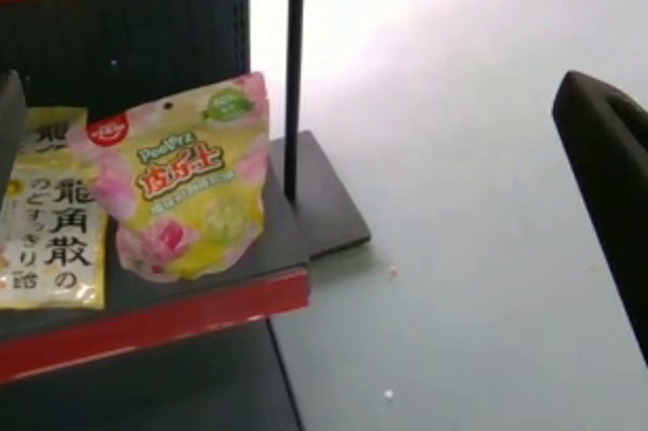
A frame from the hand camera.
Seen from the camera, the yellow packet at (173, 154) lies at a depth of 0.62 m.
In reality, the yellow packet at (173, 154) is 0.15 m wide.
